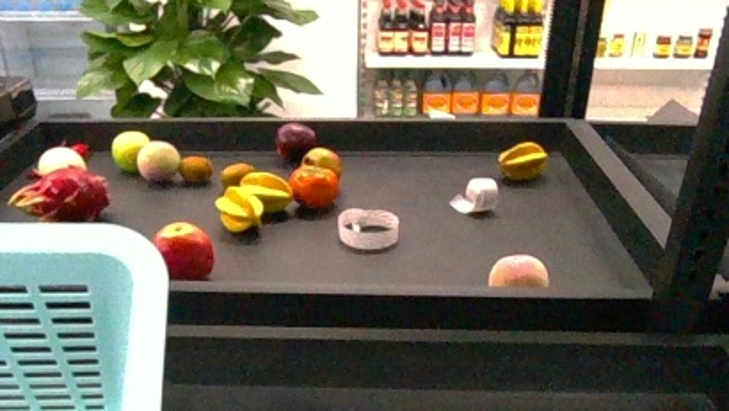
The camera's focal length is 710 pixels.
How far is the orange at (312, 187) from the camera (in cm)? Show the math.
True size ≈ 8.4 cm
Edges: (290, 187), (338, 187)
Size in the image = 338 − 290 = 48 px
Distance = focal length × true size / size in the image = 710 × 8.4 / 48 = 124.2 cm
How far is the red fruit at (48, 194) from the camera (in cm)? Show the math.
True size ≈ 14.8 cm
Edges: (13, 194), (107, 194)
Size in the image = 107 − 13 = 94 px
Distance = focal length × true size / size in the image = 710 × 14.8 / 94 = 111.8 cm
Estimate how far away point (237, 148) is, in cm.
152.5
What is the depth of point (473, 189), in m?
1.22
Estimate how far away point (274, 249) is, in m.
1.11
